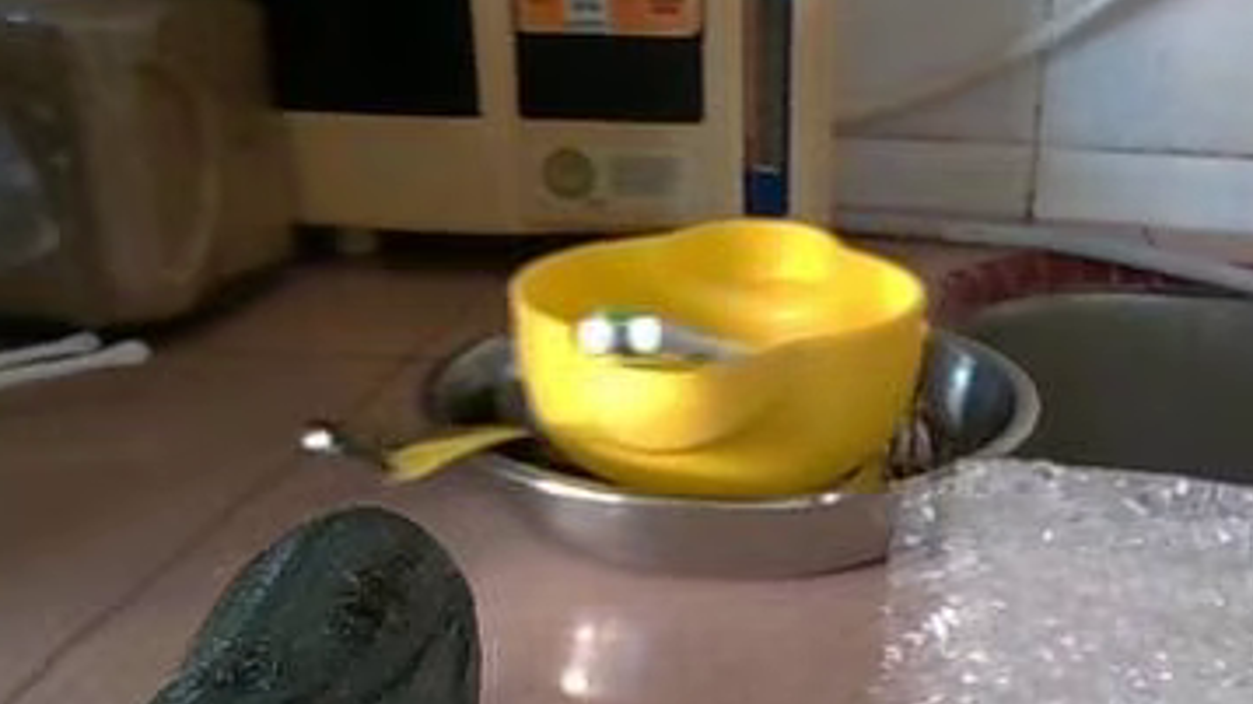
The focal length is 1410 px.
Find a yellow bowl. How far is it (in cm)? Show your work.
Position in the image: (771, 425)
Edge pixels: (519, 359), (918, 359)
Span in the image = 918 − 519 = 399 px
Real span ≈ 10.2 cm
Depth = focal length × real span / span in the image = 1410 × 10.2 / 399 = 36.0 cm
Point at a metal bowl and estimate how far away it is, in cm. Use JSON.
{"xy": [974, 401], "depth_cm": 41.0}
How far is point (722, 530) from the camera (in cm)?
33.1
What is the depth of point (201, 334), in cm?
49.8
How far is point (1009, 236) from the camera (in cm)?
64.9
